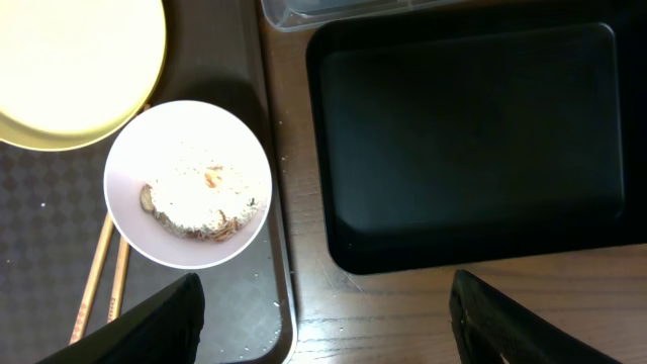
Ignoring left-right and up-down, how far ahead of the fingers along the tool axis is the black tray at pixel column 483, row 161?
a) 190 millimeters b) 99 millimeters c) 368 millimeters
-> a)
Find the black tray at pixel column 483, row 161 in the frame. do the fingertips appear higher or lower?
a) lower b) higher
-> a)
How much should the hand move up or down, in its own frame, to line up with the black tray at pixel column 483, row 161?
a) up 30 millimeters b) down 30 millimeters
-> b)
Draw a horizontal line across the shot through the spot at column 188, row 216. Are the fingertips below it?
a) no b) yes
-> b)
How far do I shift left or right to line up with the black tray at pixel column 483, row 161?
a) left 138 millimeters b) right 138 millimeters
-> b)
